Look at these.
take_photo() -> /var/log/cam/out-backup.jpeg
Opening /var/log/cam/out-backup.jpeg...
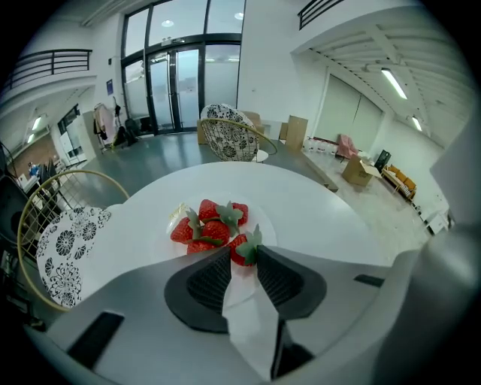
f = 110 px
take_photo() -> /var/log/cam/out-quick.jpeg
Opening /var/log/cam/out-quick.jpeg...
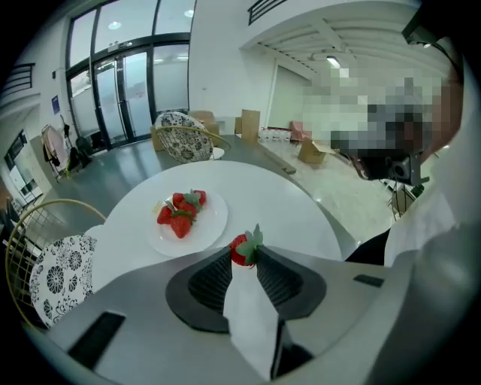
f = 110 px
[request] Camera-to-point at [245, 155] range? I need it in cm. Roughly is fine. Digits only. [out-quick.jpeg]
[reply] 224
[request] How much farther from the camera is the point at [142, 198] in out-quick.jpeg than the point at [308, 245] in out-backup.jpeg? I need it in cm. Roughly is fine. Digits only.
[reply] 10
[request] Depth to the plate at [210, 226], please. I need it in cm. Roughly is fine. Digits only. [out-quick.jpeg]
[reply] 21
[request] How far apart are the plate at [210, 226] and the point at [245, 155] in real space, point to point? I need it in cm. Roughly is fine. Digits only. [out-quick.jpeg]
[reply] 220
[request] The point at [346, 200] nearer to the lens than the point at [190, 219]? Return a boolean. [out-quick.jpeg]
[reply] False
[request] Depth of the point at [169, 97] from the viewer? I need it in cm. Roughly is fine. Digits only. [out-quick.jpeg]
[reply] 196
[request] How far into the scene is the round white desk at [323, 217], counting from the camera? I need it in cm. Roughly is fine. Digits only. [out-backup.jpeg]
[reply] 18
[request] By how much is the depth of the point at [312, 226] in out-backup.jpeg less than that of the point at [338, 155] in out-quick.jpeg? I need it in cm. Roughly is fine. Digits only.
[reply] 393
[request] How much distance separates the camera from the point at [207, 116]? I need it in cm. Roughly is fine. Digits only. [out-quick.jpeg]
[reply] 205
